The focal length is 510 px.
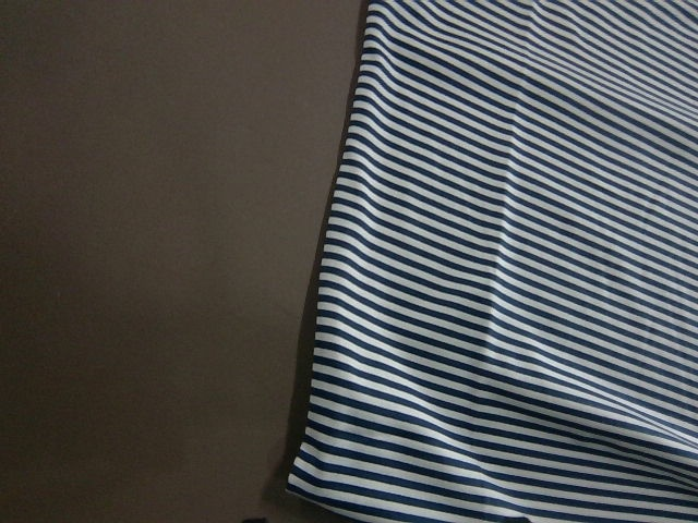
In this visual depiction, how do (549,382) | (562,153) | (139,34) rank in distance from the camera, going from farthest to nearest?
(562,153)
(549,382)
(139,34)

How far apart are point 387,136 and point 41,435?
18.8 centimetres

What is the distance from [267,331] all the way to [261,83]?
10.9 cm

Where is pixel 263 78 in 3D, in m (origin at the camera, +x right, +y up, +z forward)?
(-0.038, 0.083, 0.225)

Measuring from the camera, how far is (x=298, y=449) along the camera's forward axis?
208mm

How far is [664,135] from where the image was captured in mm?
295

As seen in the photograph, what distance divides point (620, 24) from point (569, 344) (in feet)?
0.645

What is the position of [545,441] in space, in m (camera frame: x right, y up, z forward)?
(0.093, -0.084, 0.240)

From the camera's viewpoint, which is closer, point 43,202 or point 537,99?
point 43,202

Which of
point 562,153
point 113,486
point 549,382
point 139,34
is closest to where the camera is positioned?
point 113,486

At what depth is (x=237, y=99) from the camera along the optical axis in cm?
22.1

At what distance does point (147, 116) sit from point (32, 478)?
0.145m

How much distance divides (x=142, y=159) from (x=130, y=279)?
0.162ft

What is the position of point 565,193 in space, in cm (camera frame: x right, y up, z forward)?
(11.4, 3.8, 26.7)

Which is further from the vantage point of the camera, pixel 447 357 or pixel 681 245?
pixel 681 245

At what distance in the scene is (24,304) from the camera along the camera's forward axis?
0.189m

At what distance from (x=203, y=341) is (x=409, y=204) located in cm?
11.1

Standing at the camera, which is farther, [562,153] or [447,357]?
[562,153]

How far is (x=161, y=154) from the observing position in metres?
0.209

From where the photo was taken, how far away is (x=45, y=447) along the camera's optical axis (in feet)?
0.604

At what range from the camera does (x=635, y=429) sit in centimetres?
24.3

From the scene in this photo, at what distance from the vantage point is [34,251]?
0.192 meters

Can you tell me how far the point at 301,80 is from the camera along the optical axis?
9.07 inches
